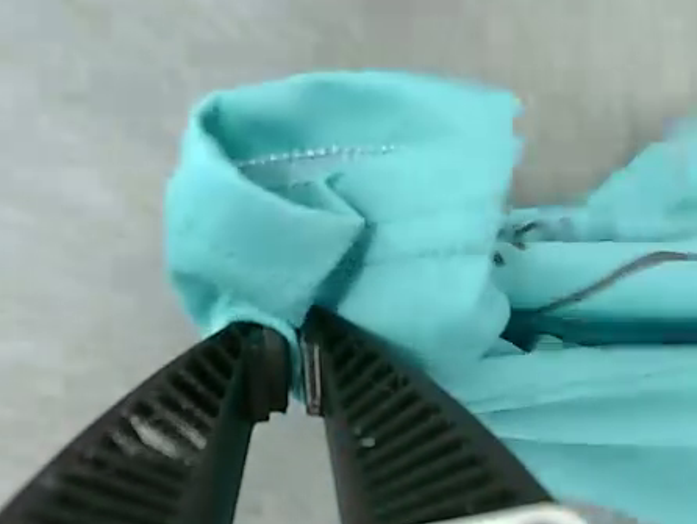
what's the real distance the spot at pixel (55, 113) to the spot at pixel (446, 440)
14.6 centimeters
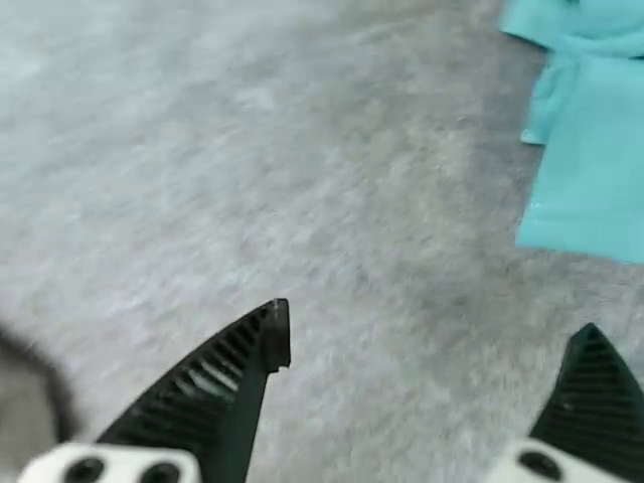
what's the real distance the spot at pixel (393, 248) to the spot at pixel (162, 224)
9.3 centimeters
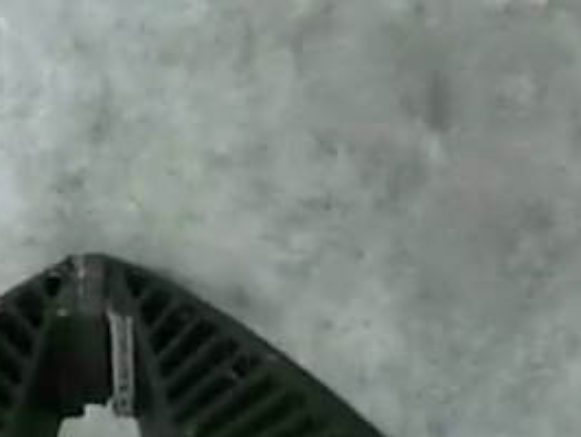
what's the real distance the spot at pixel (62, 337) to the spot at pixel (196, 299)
1.5 centimeters
